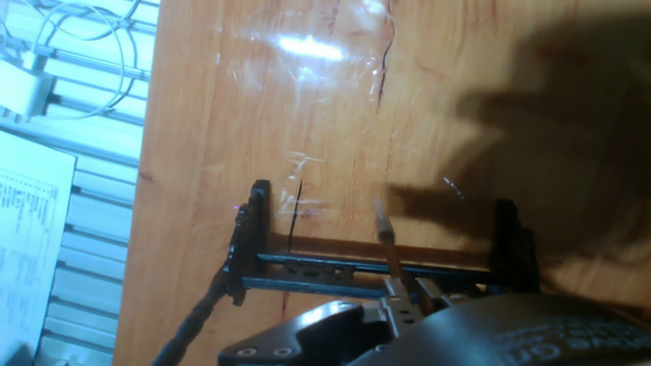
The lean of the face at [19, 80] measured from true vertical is 80 degrees.
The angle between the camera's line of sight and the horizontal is 76 degrees.
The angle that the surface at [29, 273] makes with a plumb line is 89 degrees.
